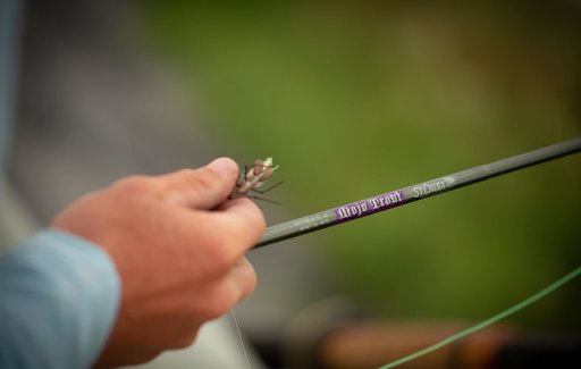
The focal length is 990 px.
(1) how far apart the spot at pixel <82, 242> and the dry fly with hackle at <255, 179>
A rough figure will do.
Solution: 7 cm
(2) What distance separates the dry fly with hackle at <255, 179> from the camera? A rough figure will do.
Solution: 35 cm
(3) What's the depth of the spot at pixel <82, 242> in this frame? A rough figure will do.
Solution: 30 cm
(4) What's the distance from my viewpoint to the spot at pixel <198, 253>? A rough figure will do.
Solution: 31 cm
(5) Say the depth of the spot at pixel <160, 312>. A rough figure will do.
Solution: 31 cm
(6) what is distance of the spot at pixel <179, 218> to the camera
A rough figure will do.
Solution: 31 cm
